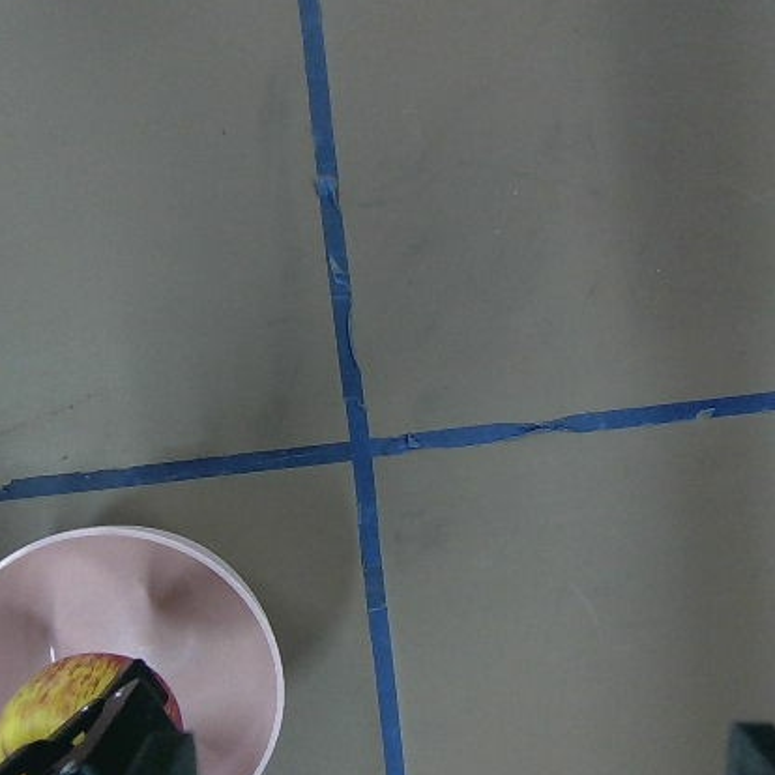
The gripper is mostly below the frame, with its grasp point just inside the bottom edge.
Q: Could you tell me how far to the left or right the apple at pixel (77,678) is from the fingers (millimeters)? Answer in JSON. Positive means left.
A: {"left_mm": 138}
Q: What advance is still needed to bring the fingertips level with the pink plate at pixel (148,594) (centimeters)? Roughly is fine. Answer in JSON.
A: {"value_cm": 28}
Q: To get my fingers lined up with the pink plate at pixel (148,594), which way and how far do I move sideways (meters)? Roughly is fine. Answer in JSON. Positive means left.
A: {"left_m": 0.14}
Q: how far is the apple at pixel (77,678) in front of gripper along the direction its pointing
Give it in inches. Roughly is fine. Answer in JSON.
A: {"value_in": 7}
